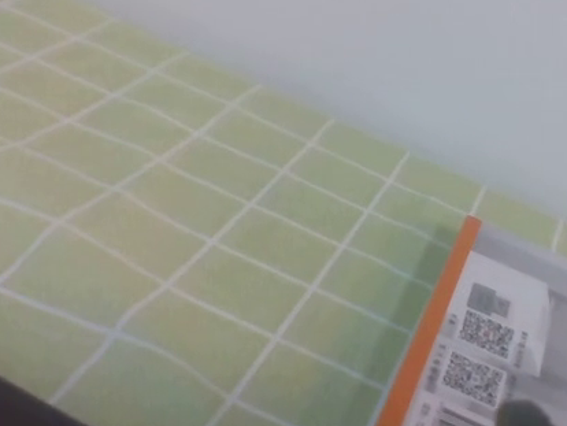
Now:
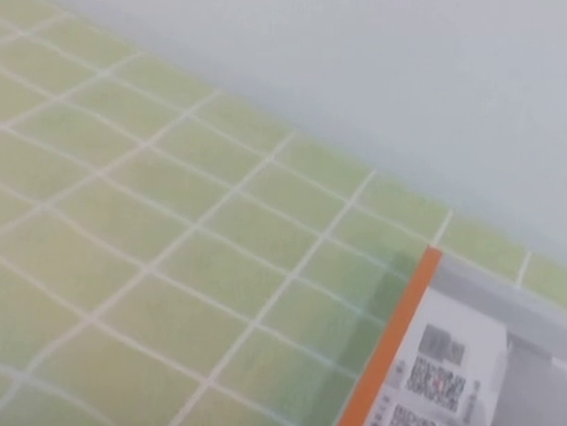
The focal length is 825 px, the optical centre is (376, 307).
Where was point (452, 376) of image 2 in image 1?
[501, 327]
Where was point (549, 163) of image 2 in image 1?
out of view
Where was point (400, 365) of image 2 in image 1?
[452, 318]
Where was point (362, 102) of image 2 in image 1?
[395, 86]
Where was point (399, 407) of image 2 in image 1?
[454, 354]
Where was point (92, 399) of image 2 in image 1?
[175, 352]
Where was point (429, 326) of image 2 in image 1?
[475, 285]
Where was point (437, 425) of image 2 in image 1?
[491, 369]
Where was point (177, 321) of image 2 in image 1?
[243, 286]
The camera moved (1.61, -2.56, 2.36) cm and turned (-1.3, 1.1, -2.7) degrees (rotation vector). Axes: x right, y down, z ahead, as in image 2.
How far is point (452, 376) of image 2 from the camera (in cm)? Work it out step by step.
Same point in image 1: (501, 327)
Lens distortion: small
Without the rotation = (501, 327) rotated by (1.3, -1.1, 2.7) degrees = (484, 314)
Disparity in y = 314 - 376 = -62 px
Pixels from centre = 314 - 307 = 7 px
Depth = (focal length * move down - pixels from centre * move ahead) / disparity = (825 * (-2.56) - 7 * 2.36) / (-62) = (-2112 - 16.52) / (-62) = -2128.52 / (-62) = 34.3 cm
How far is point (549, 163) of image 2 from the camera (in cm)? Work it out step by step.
Same point in image 1: out of view, so can't triangulate
Depth by eye ≈ 43.6 cm
